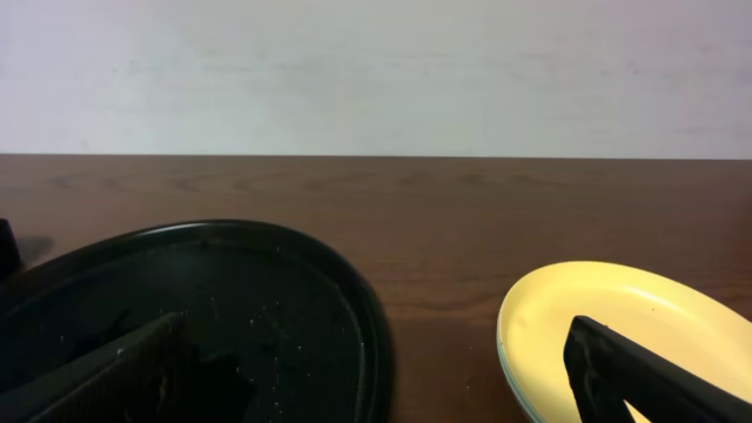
To line up with the yellow plate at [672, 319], the gripper must shift right.
The Euclidean distance from the gripper fingertips to the large round glossy black tray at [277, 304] is 261 millimetres.
To be level with the yellow plate, the gripper must still advance 170 millimetres.
